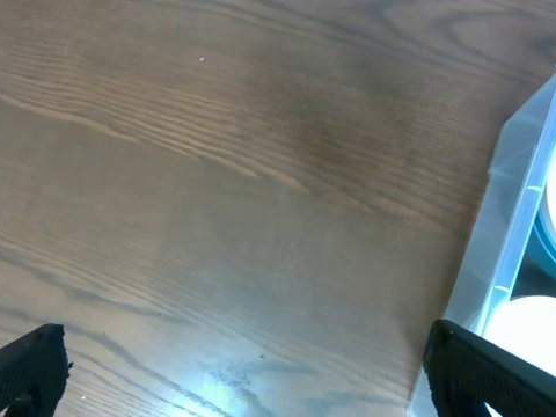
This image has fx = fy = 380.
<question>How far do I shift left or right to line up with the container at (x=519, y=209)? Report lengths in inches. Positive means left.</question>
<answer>-8.0</answer>
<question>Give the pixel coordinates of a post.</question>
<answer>Not in frame</answer>
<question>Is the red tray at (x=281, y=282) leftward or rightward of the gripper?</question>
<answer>Not in this picture</answer>
